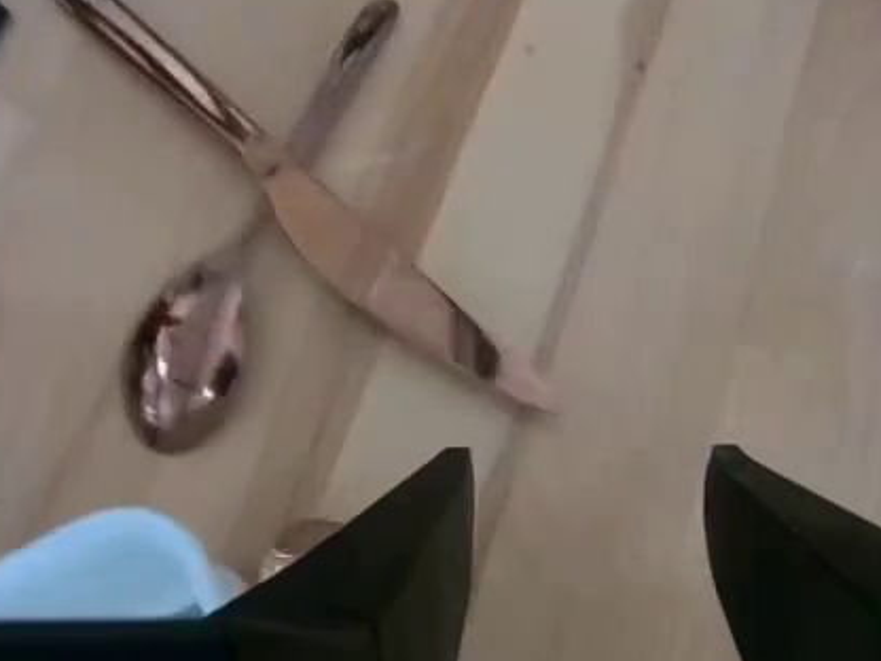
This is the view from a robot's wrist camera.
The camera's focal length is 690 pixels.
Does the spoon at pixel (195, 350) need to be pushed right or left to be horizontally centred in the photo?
right

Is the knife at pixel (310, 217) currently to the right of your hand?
No.

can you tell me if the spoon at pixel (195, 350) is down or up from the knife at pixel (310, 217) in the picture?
down

